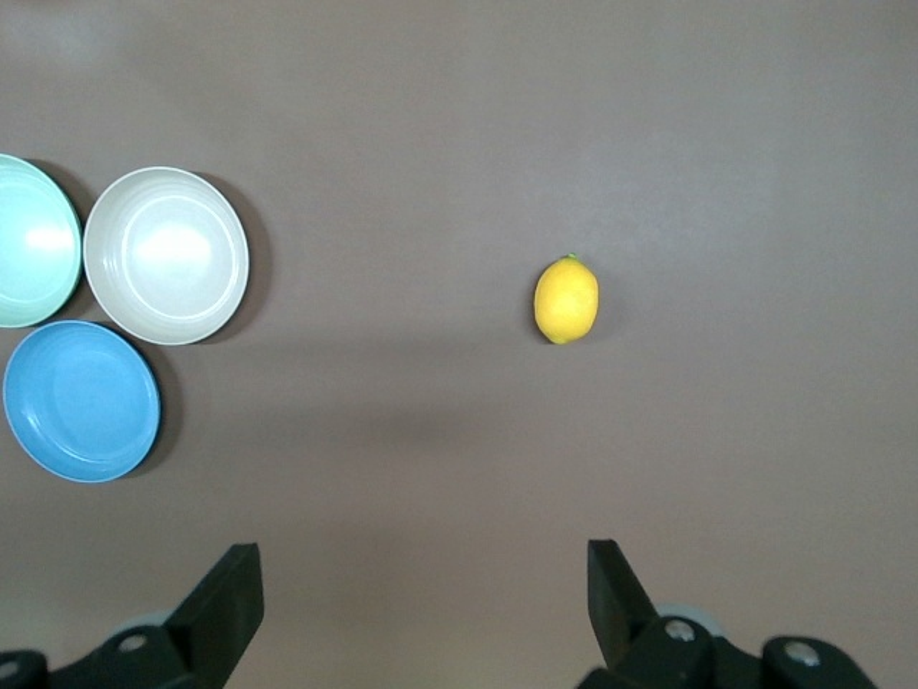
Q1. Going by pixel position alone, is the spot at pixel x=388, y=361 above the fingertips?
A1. yes

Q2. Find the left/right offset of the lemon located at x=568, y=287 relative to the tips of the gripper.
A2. right by 119 millimetres

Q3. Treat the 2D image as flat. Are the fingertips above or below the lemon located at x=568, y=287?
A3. below

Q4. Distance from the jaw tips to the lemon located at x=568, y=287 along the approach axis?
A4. 393 millimetres

